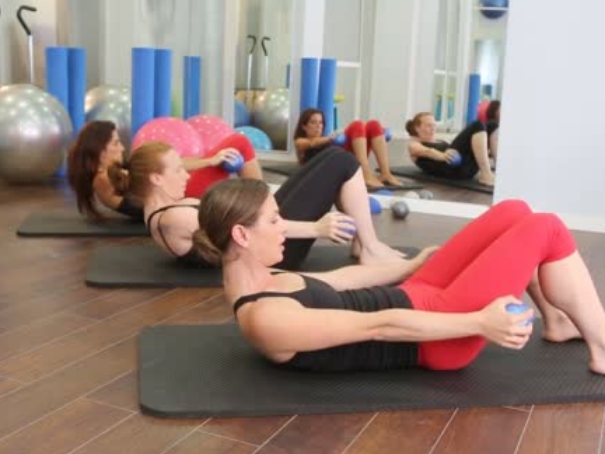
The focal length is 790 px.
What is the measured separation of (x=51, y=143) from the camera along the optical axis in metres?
5.72

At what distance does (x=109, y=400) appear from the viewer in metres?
2.14

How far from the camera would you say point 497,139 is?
528 cm

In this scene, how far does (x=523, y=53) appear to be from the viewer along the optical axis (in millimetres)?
5111

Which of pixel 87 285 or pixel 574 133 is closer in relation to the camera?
pixel 87 285

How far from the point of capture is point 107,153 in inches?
169

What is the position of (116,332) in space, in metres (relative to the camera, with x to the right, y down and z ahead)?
(-0.64, 0.37, 2.70)

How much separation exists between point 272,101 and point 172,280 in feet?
11.0

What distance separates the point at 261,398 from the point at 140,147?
1.54 m

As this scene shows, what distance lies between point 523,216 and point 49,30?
641 centimetres

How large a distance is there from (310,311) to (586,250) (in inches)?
114

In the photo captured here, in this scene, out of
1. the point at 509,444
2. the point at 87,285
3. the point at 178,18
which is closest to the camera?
the point at 509,444

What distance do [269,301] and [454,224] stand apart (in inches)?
129

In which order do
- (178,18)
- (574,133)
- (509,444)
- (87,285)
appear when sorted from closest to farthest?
(509,444) < (87,285) < (574,133) < (178,18)

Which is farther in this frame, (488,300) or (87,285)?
(87,285)

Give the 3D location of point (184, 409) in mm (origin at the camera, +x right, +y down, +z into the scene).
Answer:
(-306, 473, 2030)

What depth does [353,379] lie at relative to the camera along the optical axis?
2.27 metres

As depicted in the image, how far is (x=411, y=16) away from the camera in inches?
206

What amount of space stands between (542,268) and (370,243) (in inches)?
56.9

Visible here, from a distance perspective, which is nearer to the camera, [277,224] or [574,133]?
[277,224]

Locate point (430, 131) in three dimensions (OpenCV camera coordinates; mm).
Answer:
(874, -656, 5450)

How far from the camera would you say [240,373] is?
7.46 ft

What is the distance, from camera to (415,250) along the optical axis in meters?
4.09
